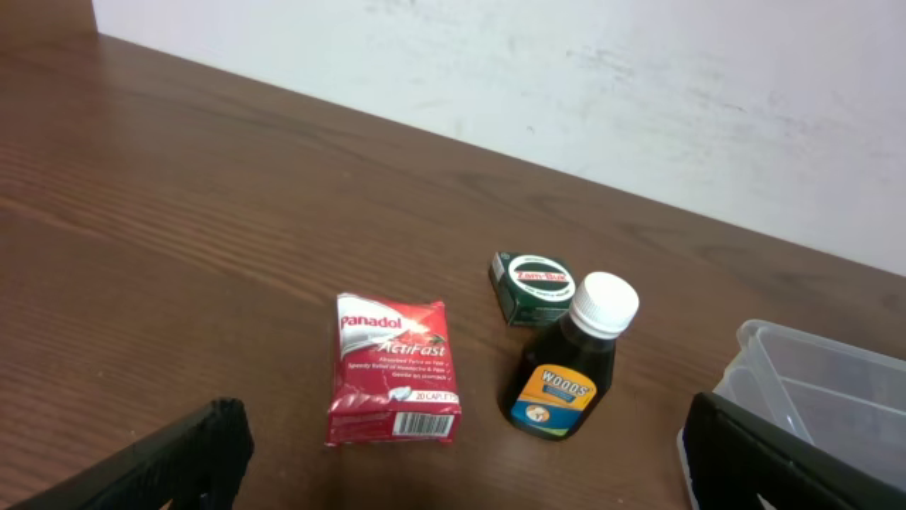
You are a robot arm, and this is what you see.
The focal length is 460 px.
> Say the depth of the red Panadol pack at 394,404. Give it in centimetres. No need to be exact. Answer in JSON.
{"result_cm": 24}
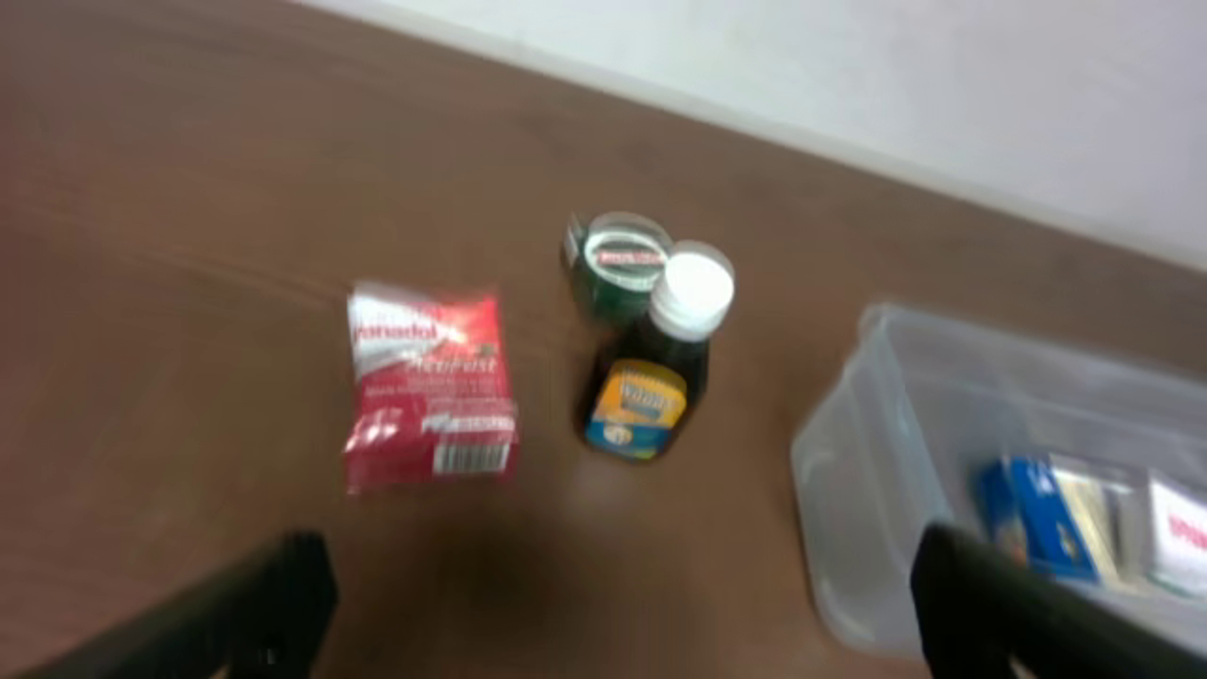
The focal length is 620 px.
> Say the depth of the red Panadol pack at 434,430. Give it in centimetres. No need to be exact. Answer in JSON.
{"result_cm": 25}
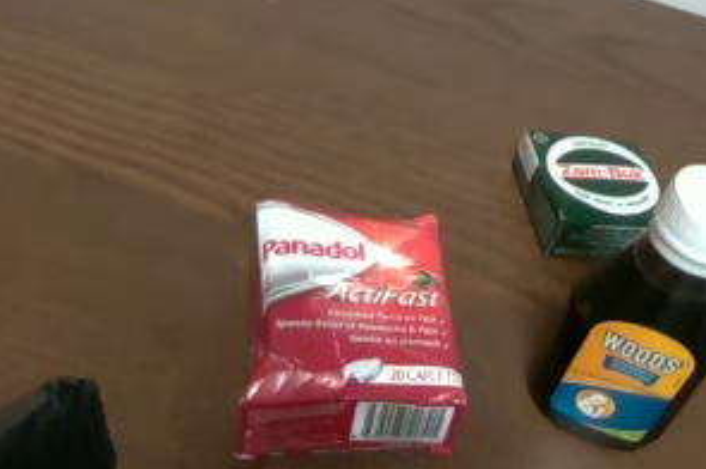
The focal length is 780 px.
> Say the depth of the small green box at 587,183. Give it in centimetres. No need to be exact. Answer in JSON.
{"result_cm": 36}
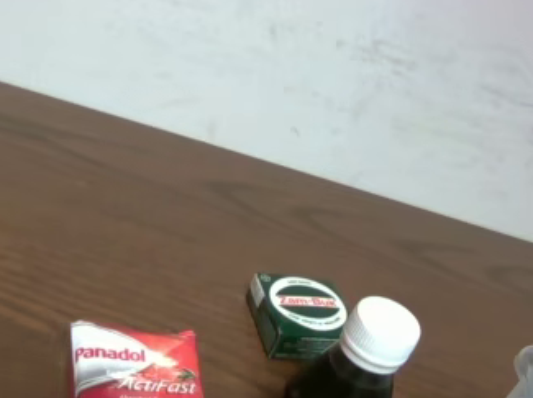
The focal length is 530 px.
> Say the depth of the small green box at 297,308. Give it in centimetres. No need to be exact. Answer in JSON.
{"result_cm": 36}
